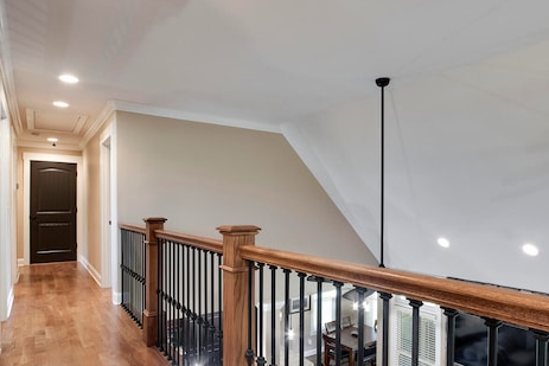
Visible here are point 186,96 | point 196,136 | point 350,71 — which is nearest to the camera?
point 350,71

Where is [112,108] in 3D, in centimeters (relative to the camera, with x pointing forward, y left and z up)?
(461, 197, 90)

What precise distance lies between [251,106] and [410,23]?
2.49 metres

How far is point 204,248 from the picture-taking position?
2.11 metres

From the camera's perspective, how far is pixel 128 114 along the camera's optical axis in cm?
463

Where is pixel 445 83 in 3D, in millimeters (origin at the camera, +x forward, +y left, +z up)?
(3355, -1577, 912)

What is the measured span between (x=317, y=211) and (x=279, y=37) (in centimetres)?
396

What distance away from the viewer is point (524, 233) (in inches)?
167

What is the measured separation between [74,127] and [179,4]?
4635 millimetres

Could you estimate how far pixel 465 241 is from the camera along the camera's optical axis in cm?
502

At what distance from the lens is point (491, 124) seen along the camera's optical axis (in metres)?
3.44

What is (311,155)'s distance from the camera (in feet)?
19.6

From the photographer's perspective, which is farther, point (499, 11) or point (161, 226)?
point (161, 226)

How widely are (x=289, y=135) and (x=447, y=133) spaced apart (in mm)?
2576

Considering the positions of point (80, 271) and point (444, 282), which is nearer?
point (444, 282)

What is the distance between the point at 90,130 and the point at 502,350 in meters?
7.35

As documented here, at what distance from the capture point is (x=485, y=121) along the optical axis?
345 cm

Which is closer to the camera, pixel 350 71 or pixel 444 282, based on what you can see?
pixel 444 282

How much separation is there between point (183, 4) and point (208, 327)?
200cm

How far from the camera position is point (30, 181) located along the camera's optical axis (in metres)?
6.93

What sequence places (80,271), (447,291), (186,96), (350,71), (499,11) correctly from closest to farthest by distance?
(447,291) < (499,11) < (350,71) < (186,96) < (80,271)

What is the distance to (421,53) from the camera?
2926mm

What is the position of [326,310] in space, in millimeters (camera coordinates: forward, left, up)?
(9768, -1437, -3508)
